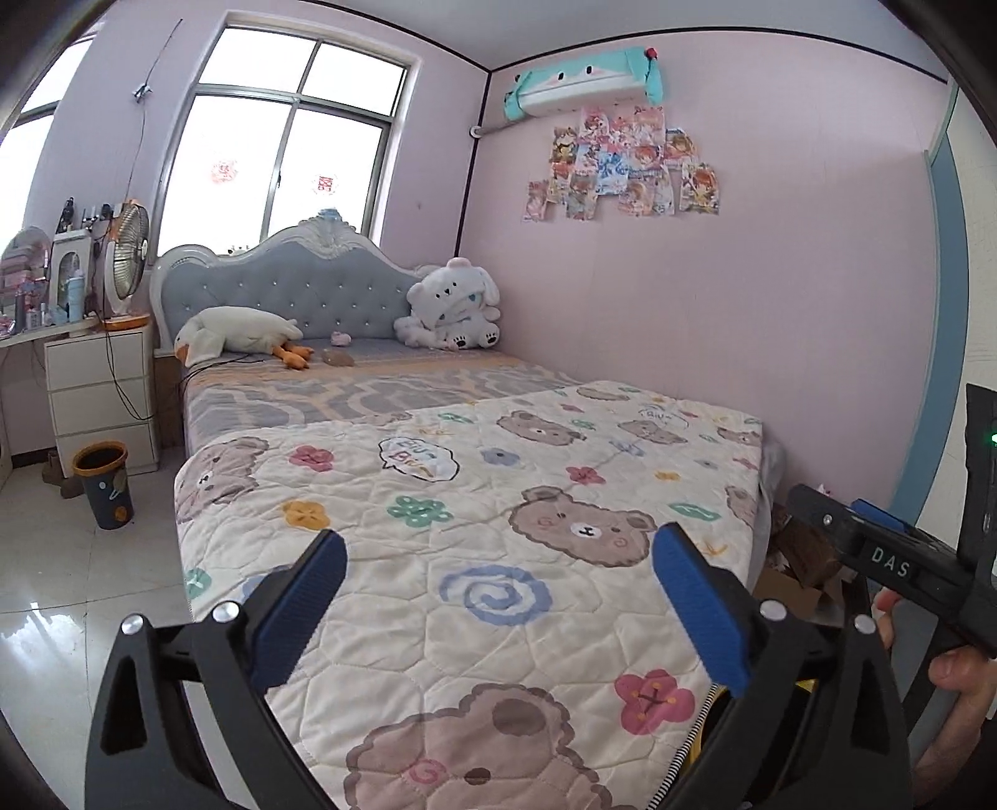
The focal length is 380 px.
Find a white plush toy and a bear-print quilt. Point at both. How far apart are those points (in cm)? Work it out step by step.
White plush toy: at (455, 299), depth ≈ 226.1 cm
Bear-print quilt: at (500, 650), depth ≈ 31.2 cm
Difference in the image plane ≈ 101.3 cm
Depth difference = 226.1 − 31.2 = 194.9 cm
Straight-line distance = √(difference in the image plane² + depth difference²) = √(101.3² + 194.9²) = 219.7 cm
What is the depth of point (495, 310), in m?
2.425
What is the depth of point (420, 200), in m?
2.320
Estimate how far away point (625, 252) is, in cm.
181.0
